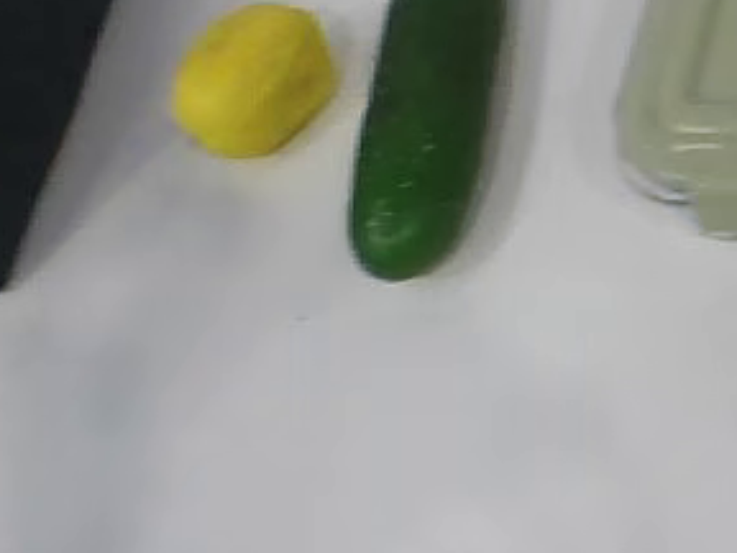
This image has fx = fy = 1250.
> If a person described the cucumber as being to the left of the lemon here, did they make an error?
Options: yes | no
yes
> If something were placed exactly halfway between the lemon and the cucumber, would it appear to the right of the lemon?
Options: no | yes
yes
